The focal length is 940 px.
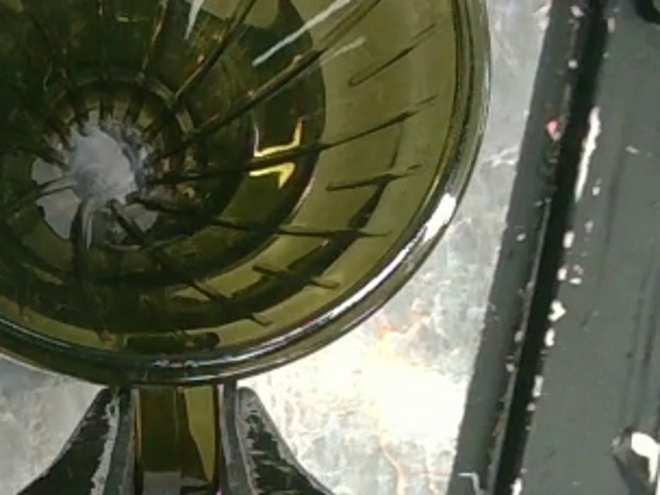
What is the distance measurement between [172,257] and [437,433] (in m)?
0.212

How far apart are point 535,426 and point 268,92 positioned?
0.240m

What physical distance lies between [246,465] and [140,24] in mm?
123

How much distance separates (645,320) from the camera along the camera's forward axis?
0.416 metres

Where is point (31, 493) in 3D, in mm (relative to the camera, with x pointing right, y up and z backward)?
(-32, -26, -95)

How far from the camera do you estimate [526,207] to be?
0.411 metres

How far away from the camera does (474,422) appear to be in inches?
14.95

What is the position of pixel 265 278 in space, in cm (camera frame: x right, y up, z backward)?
(-1.1, -0.5, -16.1)

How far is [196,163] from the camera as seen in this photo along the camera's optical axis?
0.208 meters

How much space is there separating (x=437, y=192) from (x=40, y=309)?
6.2cm

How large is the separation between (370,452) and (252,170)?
7.63 inches

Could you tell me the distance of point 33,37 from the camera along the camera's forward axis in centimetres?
19.0

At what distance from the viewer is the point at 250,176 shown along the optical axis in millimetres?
193

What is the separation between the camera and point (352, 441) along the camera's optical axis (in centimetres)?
35.8

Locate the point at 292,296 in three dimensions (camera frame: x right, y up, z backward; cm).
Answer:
(-0.7, -0.8, -15.0)

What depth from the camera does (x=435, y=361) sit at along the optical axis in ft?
1.241

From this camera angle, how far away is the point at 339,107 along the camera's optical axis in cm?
17.5
